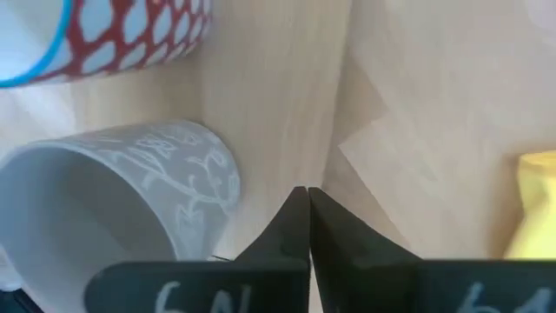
**How far is the spot at pixel (306, 18) from me, looking through this camera (inches)? Number only.**
6.4

**Are the camera and the spot at pixel (50, 281) more than 11 in apart? Write 1 for yes and 0 for no.**
0

**Is the spot at pixel (288, 152) more remote from the camera than the spot at pixel (473, 234)? Write 1 for yes and 0 for no.**
0

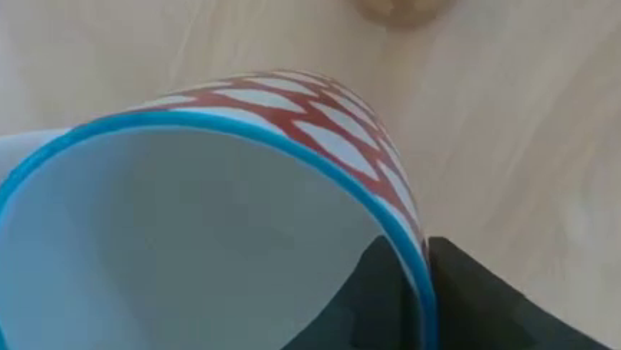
**How far is the spot at pixel (438, 217) from me, looking through this camera (inches)? Number only.**
8.5

**Are the camera and the spot at pixel (445, 2) more than 5 in apart? Write 1 for yes and 0 for no.**
1

**Is the spot at pixel (357, 25) more remote from the camera than the spot at pixel (393, 344)? Write 1 for yes and 0 for no.**
1

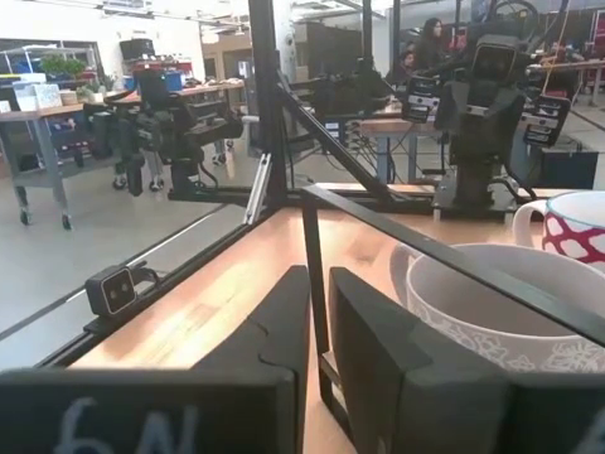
**How far is the spot at pixel (362, 347) from me, looking through this camera (inches)? Number only.**
3.0

**Are the camera and the spot at pixel (366, 396) more than 2.1 in apart? Write 1 for yes and 0 for no.**
1

**Is the spot at pixel (532, 140) more remote from the camera than the spot at pixel (24, 404)? Write 1 for yes and 0 for no.**
1

